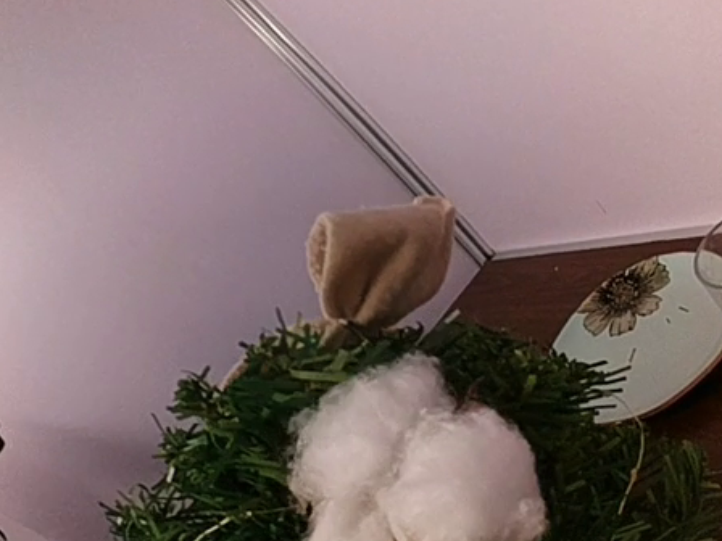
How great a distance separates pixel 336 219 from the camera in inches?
5.90

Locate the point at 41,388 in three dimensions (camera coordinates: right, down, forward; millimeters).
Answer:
(-460, 159, 679)

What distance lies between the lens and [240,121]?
0.807 m

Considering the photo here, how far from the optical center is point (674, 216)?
0.532 m

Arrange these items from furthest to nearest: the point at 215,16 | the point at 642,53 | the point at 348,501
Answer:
the point at 215,16 → the point at 642,53 → the point at 348,501

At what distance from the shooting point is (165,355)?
0.747 metres

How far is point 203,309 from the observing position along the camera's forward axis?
771mm

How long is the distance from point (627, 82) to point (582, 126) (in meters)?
0.093

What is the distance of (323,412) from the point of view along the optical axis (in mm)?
128

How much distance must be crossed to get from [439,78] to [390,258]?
22.17 inches

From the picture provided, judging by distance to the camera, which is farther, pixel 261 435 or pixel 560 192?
pixel 560 192

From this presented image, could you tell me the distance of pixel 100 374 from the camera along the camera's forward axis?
2.333 feet

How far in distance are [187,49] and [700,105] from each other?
711mm

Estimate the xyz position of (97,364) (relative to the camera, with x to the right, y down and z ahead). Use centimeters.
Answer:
(-37.7, 12.8, 71.0)

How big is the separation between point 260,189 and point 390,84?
24.6 cm

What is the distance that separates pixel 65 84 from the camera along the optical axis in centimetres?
71.3

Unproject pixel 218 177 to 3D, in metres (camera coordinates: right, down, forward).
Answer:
(-0.213, -0.138, 0.790)

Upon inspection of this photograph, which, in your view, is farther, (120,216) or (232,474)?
(120,216)

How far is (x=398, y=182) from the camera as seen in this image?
891mm

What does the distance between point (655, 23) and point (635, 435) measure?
1.286ft

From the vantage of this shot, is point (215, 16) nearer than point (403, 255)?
No

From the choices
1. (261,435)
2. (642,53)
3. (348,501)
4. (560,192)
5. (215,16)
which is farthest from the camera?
(215,16)

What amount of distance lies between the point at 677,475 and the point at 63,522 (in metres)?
0.807
